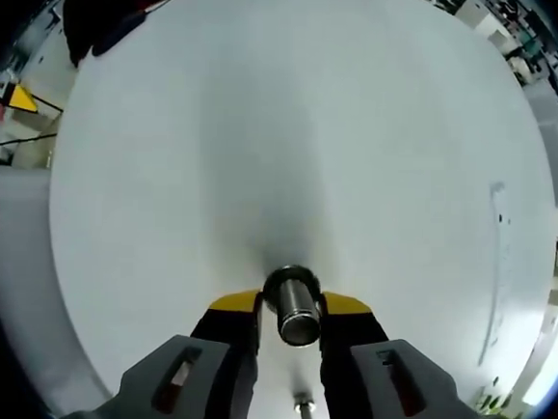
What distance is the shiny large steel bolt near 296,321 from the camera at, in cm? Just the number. 7.3
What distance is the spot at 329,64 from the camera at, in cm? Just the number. 15.2
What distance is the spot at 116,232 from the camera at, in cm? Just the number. 13.9
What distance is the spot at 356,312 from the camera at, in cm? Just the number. 7.8
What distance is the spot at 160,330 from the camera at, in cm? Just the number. 13.3
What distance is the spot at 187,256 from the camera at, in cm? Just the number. 13.8
